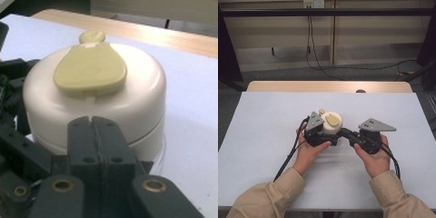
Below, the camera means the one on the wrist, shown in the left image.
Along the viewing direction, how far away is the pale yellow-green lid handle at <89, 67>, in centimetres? 13.8 centimetres
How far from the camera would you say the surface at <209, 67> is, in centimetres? 36.4 centimetres
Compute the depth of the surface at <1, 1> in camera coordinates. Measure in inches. 5.0 inches
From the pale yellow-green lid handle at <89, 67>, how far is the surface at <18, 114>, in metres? 0.067 metres
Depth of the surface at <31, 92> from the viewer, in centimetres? 14.2 centimetres
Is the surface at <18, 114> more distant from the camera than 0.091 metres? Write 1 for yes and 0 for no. 1
